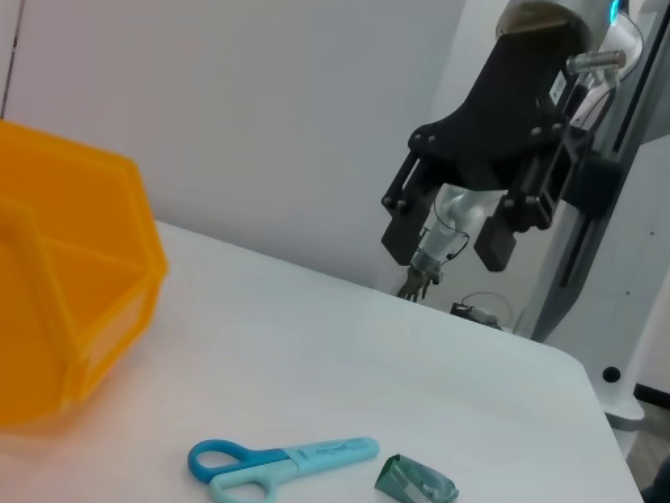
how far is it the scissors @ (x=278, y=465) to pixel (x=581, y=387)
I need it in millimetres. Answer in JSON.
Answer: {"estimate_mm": 352}
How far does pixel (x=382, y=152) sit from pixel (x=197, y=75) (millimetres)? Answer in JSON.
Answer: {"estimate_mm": 193}
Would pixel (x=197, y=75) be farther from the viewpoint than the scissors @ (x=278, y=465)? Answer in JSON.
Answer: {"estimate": true}
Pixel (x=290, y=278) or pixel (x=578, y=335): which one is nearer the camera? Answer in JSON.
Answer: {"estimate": "pixel (x=290, y=278)"}
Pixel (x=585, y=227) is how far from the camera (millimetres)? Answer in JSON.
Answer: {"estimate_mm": 1979}
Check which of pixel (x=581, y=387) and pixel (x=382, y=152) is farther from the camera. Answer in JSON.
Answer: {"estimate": "pixel (x=382, y=152)"}
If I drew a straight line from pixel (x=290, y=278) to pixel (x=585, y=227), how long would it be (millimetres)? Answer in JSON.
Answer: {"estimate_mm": 1416}
